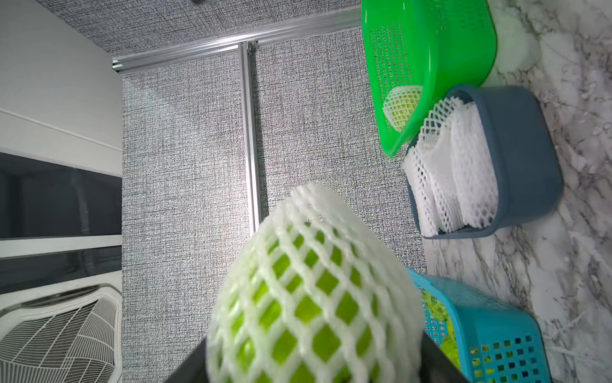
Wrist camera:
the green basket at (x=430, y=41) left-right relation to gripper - Right.
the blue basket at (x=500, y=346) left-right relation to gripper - Right.
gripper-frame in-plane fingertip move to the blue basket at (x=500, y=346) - Right by 200 millimetres and down by 149 millimetres.
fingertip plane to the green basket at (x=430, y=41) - 207 millimetres.
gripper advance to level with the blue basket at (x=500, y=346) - 72 millimetres.
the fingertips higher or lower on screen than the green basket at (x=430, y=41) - Lower.
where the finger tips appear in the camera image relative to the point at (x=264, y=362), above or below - Above.
